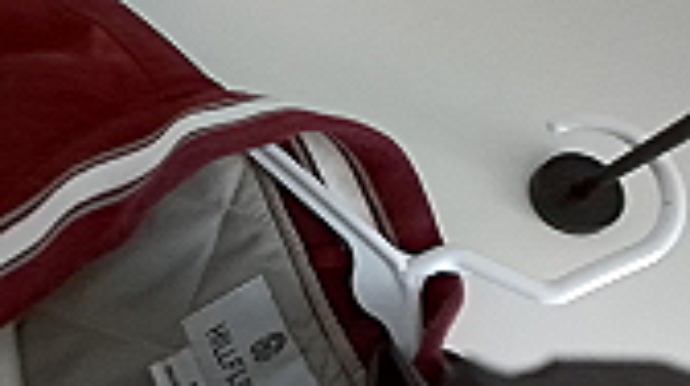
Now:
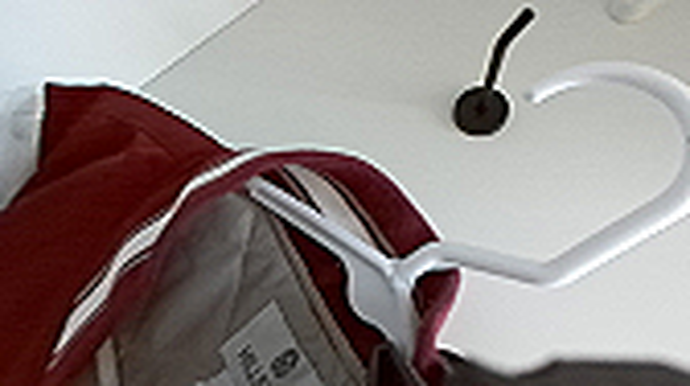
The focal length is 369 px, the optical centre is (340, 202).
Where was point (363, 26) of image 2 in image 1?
out of view
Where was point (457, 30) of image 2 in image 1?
out of view
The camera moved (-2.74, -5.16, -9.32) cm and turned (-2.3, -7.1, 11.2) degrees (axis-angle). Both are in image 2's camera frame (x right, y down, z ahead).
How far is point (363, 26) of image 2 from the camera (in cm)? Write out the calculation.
In image 1: out of view, so can't triangulate
Depth ≈ 34.4 cm
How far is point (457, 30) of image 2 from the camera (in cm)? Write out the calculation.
In image 1: out of view, so can't triangulate
Depth ≈ 32.5 cm
